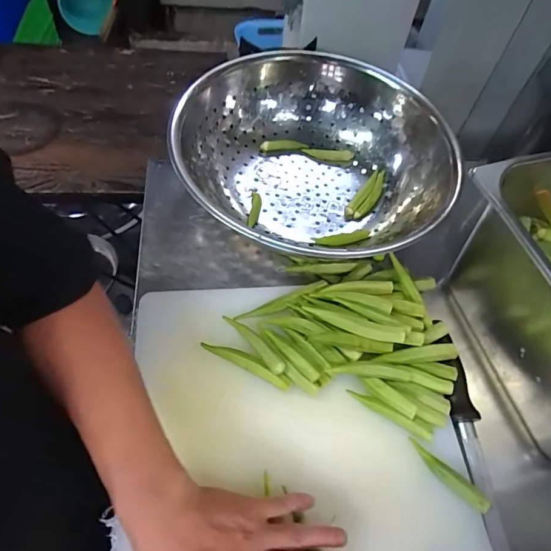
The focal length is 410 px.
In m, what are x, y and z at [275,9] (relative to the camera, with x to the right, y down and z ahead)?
(0.000, -1.407, 2.113)

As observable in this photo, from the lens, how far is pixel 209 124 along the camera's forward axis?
2.043 feet

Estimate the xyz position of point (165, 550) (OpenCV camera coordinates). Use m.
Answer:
(-0.082, 0.206, 0.322)

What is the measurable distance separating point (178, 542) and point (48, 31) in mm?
2492

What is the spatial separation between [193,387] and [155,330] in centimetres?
8.0

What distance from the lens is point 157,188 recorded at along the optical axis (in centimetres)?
63.2

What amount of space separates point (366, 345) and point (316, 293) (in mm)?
87

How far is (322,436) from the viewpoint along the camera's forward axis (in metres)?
0.435

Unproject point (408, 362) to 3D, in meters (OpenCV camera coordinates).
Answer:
(0.153, 0.099, 0.475)

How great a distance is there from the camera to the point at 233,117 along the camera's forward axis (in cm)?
64.4

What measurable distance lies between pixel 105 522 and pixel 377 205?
51.8 cm

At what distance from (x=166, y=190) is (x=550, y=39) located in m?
0.756

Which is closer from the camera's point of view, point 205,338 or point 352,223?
point 205,338

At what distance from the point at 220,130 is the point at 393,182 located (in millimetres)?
285

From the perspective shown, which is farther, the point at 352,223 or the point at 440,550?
the point at 352,223

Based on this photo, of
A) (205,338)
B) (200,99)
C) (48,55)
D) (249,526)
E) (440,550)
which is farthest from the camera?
(48,55)

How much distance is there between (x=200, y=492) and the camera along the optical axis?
1.151 feet

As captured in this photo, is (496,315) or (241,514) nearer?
(241,514)

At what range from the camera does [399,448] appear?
1.423 feet

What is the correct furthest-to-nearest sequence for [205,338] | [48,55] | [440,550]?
[48,55] > [205,338] > [440,550]

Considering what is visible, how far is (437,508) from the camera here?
40.9 cm

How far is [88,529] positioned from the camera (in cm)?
37.8

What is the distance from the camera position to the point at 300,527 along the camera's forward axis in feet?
1.198
